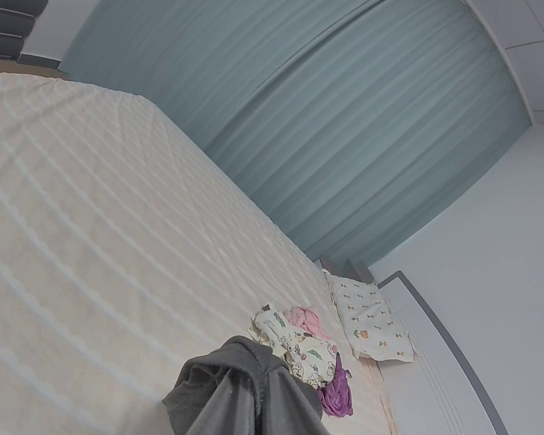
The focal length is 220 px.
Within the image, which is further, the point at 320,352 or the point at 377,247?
the point at 377,247

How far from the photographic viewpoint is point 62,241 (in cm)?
27.8

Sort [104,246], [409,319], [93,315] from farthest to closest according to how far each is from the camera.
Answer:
[409,319]
[104,246]
[93,315]

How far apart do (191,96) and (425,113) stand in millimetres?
1734

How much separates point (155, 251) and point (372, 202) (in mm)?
1637

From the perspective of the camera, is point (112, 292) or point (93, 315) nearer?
point (93, 315)

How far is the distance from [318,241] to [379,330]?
90.6cm

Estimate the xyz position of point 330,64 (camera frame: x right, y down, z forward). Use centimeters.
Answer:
(41.1, -106.8, 140.5)

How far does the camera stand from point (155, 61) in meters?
1.412

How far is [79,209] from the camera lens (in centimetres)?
34.9

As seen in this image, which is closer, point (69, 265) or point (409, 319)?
point (69, 265)

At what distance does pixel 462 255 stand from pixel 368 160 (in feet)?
3.054

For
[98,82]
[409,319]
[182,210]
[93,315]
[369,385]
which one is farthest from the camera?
[98,82]

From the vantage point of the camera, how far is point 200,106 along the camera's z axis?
4.967 ft

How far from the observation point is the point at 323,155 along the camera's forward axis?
5.236 feet

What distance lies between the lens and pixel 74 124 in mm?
496

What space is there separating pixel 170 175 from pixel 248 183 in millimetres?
940

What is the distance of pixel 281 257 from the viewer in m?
1.072

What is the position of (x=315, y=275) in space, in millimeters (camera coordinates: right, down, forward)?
(268, 349, 1326)

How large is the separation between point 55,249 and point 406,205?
203.9cm

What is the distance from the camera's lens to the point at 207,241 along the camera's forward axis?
2.124ft

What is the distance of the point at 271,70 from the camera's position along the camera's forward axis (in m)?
1.433

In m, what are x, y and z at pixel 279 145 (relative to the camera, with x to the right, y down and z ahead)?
(0.059, -0.514, 1.585)
